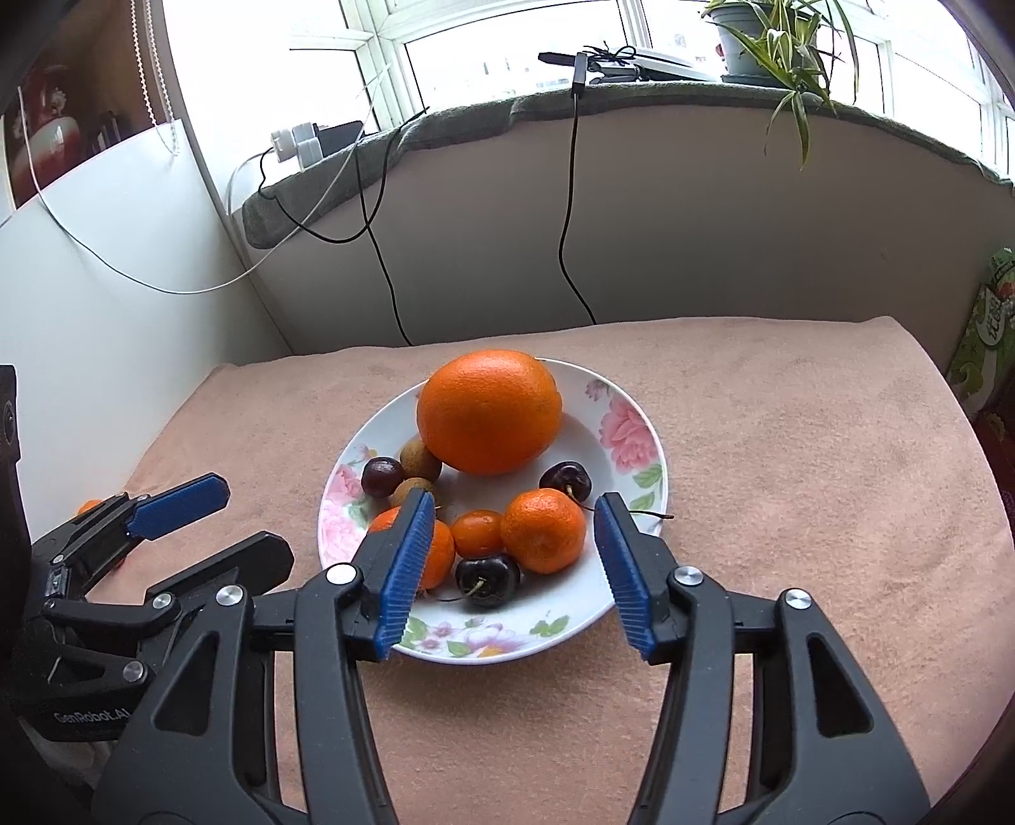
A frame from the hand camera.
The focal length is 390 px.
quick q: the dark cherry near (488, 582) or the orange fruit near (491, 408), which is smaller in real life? the dark cherry
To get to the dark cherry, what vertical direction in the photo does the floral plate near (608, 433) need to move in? down
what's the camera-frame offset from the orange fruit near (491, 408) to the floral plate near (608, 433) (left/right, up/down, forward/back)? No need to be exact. right 59 mm, down 14 mm, forward 20 mm
